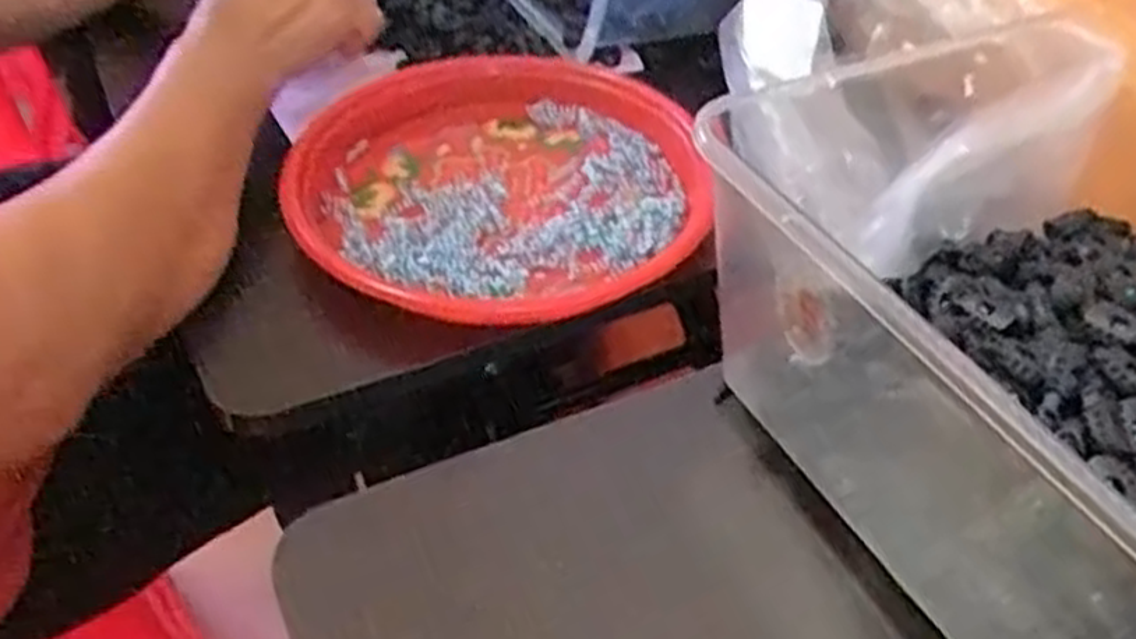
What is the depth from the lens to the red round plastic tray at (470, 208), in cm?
60.2
